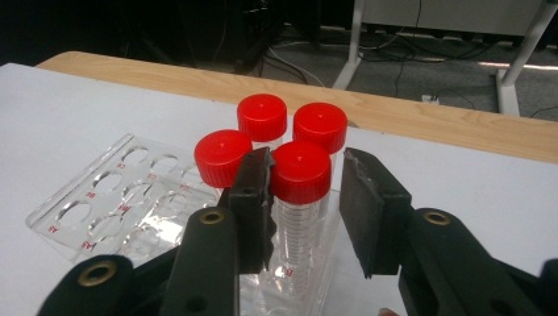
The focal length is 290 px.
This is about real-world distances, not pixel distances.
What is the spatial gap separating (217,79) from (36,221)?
0.32 metres

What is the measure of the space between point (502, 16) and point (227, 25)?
126.3 cm

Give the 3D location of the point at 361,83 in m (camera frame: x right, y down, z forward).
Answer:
(0.434, -0.387, 1.500)

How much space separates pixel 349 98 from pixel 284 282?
310 millimetres

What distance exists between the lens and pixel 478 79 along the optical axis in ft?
4.80

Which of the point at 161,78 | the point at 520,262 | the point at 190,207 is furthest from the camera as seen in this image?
the point at 161,78

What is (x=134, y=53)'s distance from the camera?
142.2cm

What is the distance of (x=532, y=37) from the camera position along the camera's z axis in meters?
1.20

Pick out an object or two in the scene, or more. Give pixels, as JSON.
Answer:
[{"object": "clear plastic rack", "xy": [119, 191]}]

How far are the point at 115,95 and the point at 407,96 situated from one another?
52.80 inches

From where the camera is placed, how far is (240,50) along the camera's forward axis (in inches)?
62.22

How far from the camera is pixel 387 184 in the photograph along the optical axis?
0.07 meters

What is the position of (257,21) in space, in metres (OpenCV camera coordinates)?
(-0.126, -0.801, 1.685)

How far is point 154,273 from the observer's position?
6.1cm

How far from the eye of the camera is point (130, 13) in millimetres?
1323

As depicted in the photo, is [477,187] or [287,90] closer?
[477,187]

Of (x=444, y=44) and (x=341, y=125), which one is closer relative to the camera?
(x=341, y=125)

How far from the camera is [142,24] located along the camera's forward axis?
54.32 inches
